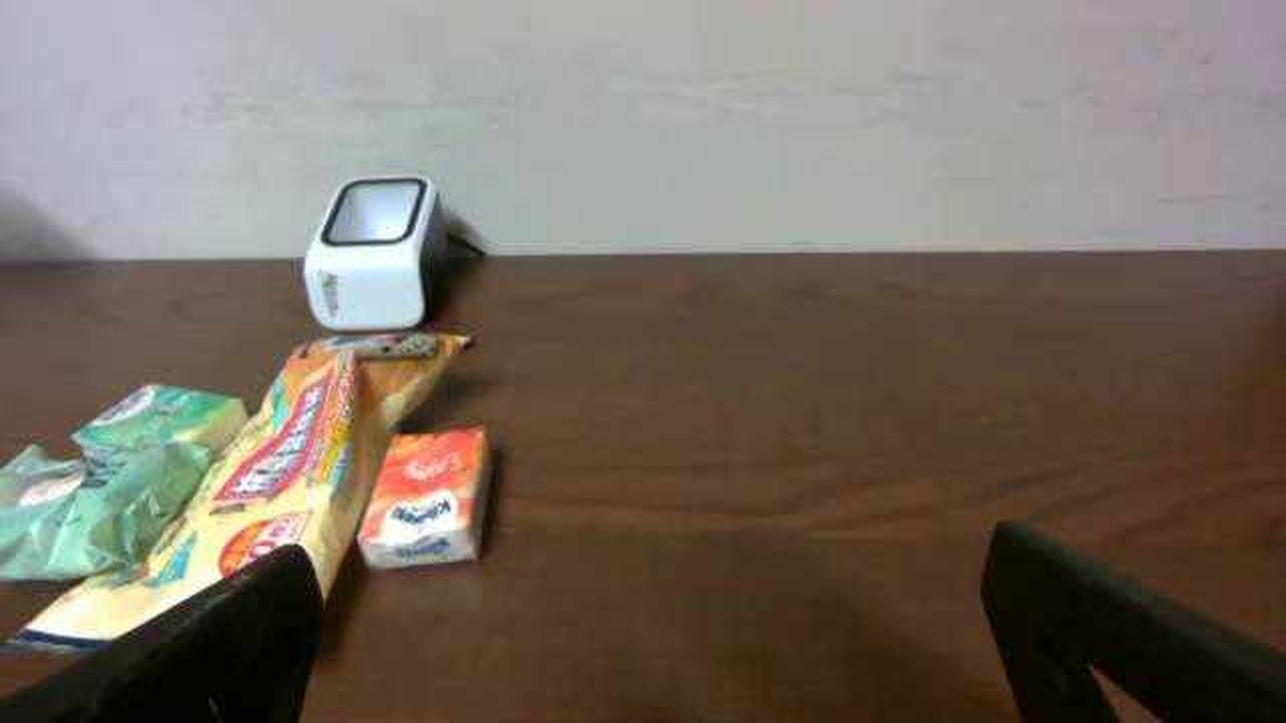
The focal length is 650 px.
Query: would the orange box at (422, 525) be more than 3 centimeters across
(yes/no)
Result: Yes
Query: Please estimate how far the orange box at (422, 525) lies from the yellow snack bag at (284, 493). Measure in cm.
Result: 7
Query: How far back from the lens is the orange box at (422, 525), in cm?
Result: 29
